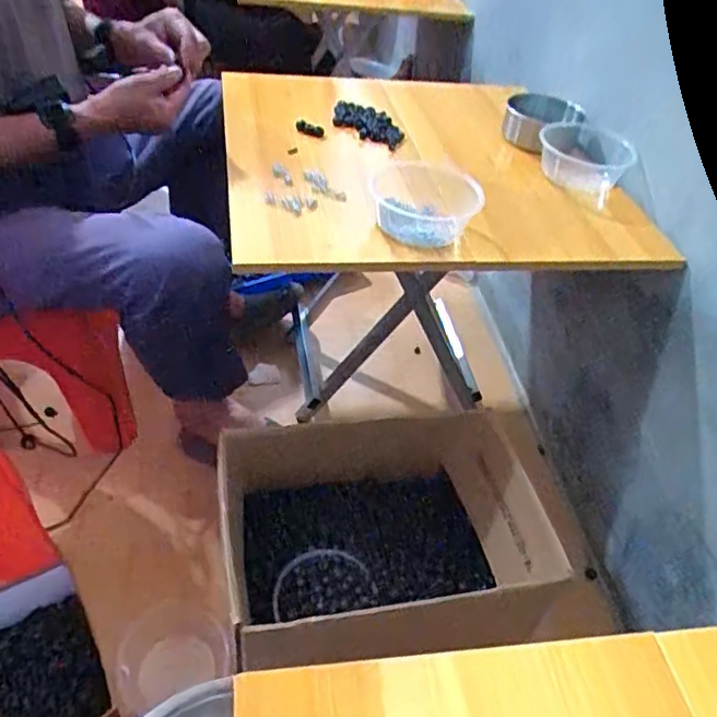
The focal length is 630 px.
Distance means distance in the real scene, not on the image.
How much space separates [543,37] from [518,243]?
3.064ft

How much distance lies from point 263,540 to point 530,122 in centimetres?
79.0

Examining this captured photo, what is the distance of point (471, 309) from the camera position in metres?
1.538

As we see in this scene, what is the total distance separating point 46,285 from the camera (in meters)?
0.849

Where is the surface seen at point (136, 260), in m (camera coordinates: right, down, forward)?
(-0.281, -0.123, 0.794)

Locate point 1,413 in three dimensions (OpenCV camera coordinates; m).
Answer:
(-0.613, 0.095, 1.082)

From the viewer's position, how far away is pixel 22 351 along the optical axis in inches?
40.06

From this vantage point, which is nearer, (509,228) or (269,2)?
(509,228)

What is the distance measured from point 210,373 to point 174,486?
0.238m

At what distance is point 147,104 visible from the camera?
3.078ft

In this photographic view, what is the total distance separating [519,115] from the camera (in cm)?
105.2

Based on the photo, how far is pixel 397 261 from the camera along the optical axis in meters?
0.794

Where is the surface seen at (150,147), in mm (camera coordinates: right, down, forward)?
(-395, -401, 1193)

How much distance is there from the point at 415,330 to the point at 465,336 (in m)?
0.216

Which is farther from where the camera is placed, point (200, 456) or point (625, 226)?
point (200, 456)

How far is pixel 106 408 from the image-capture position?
107.6 cm

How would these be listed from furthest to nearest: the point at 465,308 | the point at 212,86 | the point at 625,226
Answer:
the point at 465,308 → the point at 212,86 → the point at 625,226

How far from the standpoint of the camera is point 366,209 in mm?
861

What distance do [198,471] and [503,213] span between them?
70.1 cm

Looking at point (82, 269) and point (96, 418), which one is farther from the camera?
point (96, 418)

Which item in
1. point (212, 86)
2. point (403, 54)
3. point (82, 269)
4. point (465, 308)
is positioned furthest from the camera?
point (403, 54)

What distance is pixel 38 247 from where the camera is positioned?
2.678 ft

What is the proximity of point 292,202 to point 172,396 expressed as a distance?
0.411 metres
